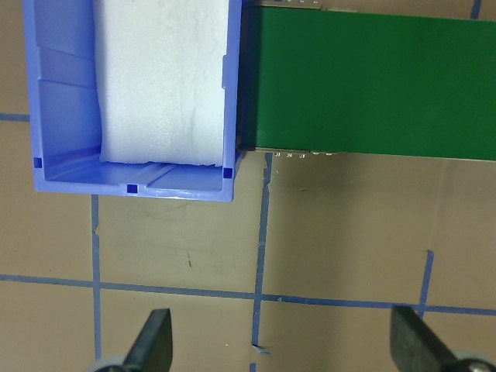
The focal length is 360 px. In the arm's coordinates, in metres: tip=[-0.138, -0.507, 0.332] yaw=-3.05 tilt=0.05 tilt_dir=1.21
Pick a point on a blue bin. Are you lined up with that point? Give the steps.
Blue bin: at (59, 26)
Spot straight below the gripper: (266, 189)
Offset right in the image ~ -0.211 m
Offset up in the image ~ 0.190 m
Image right, in the arm's axes = (cos(yaw), sin(yaw)) = (cos(-3.05), sin(-3.05)) = (-0.996, -0.091)
Image up, in the arm's axes = (-sin(yaw), cos(yaw)) = (0.091, -0.996)
Move = offset right * image right + offset up * image up = -0.211 * (-0.996, -0.091) + 0.190 * (0.091, -0.996) = (0.227, -0.170) m
New position = tip + move = (-0.138, -0.507) + (0.227, -0.170) = (0.089, -0.677) m
Distance to move = sqrt(0.227**2 + (-0.170)**2) = 0.284 m
Lined up (within 0.02 m)? 0.284 >= 0.02, so no
